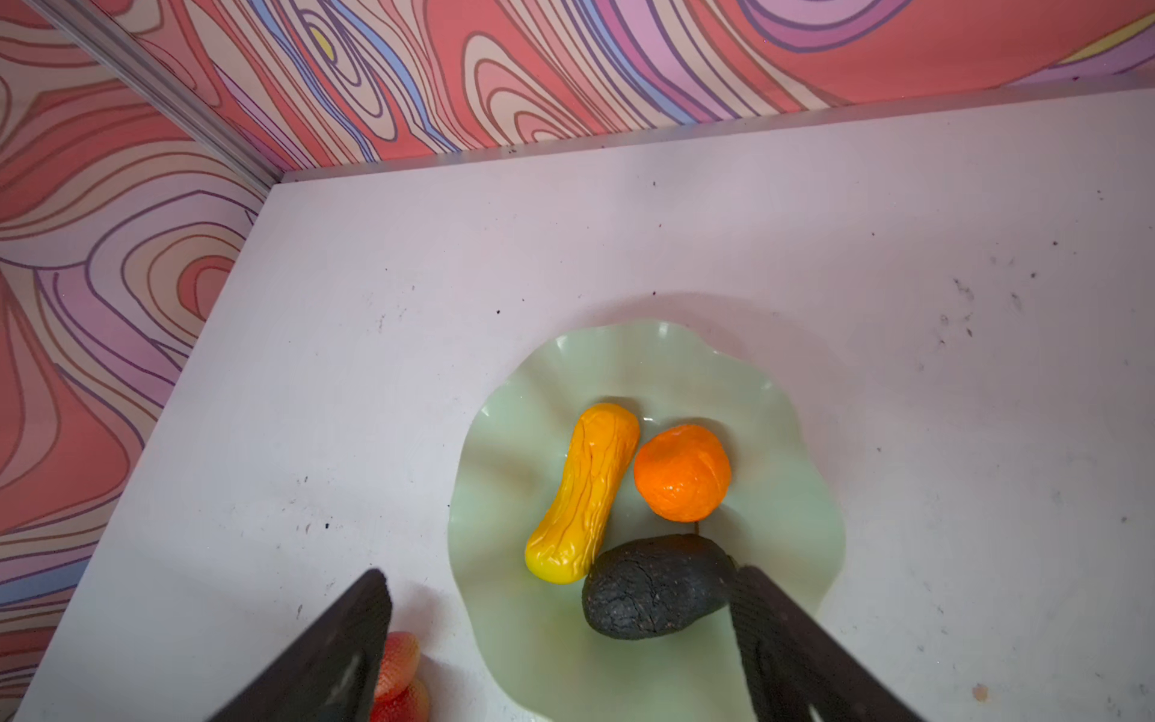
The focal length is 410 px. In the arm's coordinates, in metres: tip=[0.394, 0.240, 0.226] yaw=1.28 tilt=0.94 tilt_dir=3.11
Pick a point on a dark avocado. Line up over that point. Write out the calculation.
Dark avocado: at (657, 594)
Where the gripper would land: (647, 570)
Error right in the picture: about 0.004 m
Error up in the picture: about -0.011 m
Picture right, in the arm's axes = (cos(yaw), sin(yaw)) = (cos(1.28), sin(1.28)) = (0.287, 0.958)
Picture up, in the arm's axes = (-sin(yaw), cos(yaw)) = (-0.958, 0.287)
Move = error right * picture right + error up * picture up = 0.004 * (0.287, 0.958) + (-0.011) * (-0.958, 0.287) = (0.012, 0.001) m
New position = tip + move = (0.394, 0.240) + (0.012, 0.001) = (0.406, 0.241) m
Length of the move = sqrt(0.012^2 + 0.001^2) = 0.012 m
Lined up already (within 0.02 m)? 0.012 < 0.02, so yes
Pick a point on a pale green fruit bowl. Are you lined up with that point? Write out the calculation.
Pale green fruit bowl: at (494, 437)
Where the gripper would land: (647, 570)
Error right in the picture: about -0.104 m
Error up in the picture: about 0.083 m
Picture right, in the arm's axes = (cos(yaw), sin(yaw)) = (cos(1.28), sin(1.28)) = (0.287, 0.958)
Picture up, in the arm's axes = (-sin(yaw), cos(yaw)) = (-0.958, 0.287)
Move = error right * picture right + error up * picture up = -0.104 * (0.287, 0.958) + 0.083 * (-0.958, 0.287) = (-0.109, -0.076) m
New position = tip + move = (0.394, 0.240) + (-0.109, -0.076) = (0.285, 0.164) m
Length of the move = sqrt((-0.109)^2 + (-0.076)^2) = 0.133 m
Lined up (within 0.02 m)? 0.133 >= 0.02, so no
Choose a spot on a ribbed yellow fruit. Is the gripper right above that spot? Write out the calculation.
Ribbed yellow fruit: at (585, 491)
Where the gripper would land: (647, 570)
Error right in the picture: about -0.038 m
Error up in the picture: about 0.044 m
Picture right, in the arm's axes = (cos(yaw), sin(yaw)) = (cos(1.28), sin(1.28)) = (0.287, 0.958)
Picture up, in the arm's axes = (-sin(yaw), cos(yaw)) = (-0.958, 0.287)
Move = error right * picture right + error up * picture up = -0.038 * (0.287, 0.958) + 0.044 * (-0.958, 0.287) = (-0.053, -0.024) m
New position = tip + move = (0.394, 0.240) + (-0.053, -0.024) = (0.341, 0.216) m
Length of the move = sqrt((-0.053)^2 + (-0.024)^2) = 0.058 m
Lined up (within 0.02 m)? 0.058 >= 0.02, so no
